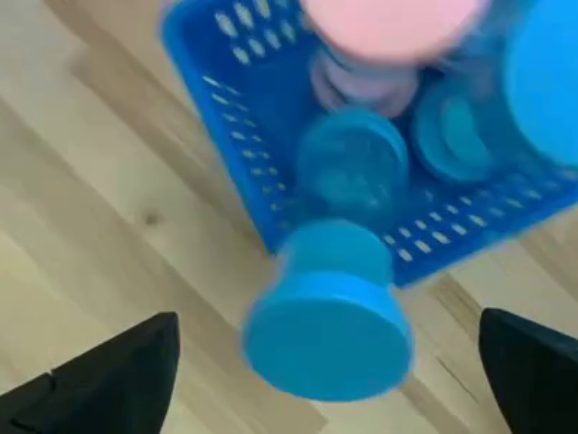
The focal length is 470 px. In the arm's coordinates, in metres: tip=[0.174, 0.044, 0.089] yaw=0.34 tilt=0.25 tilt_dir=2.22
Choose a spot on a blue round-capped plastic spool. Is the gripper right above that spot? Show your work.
Blue round-capped plastic spool: pixel (329, 339)
Spot straight below the gripper: (341, 335)
Gap right in the image ≈ -0.002 m
Gap up in the image ≈ 0.002 m
Image right, in the arm's axes = (cos(yaw), sin(yaw)) = (cos(0.34), sin(0.34)) = (0.943, 0.333)
Image up, in the arm's axes = (-sin(yaw), cos(yaw)) = (-0.333, 0.943)
Move = gap right × image right + gap up × image up = -0.002 × (0.943, 0.333) + 0.002 × (-0.333, 0.943) = (-0.003, 0.001) m
Goal = tip + move = (0.174, 0.044) + (-0.003, 0.001) = (0.171, 0.045) m
Length of the move = √((-0.003)² + 0.001²) = 0.003 m
Lined up (within 0.02 m)? 0.003 < 0.02, so yes
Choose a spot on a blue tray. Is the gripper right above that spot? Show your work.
Blue tray: pixel (242, 43)
Spot straight below the gripper: (341, 335)
Gap right in the image ≈ -0.038 m
Gap up in the image ≈ 0.092 m
Image right, in the arm's axes = (cos(yaw), sin(yaw)) = (cos(0.34), sin(0.34)) = (0.943, 0.333)
Image up, in the arm's axes = (-sin(yaw), cos(yaw)) = (-0.333, 0.943)
Move = gap right × image right + gap up × image up = -0.038 × (0.943, 0.333) + 0.092 × (-0.333, 0.943) = (-0.066, 0.074) m
Goal = tip + move = (0.174, 0.044) + (-0.066, 0.074) = (0.108, 0.118) m
Length of the move = √((-0.066)² + 0.074²) = 0.099 m
Lined up (within 0.02 m)? 0.099 ≥ 0.02, so no
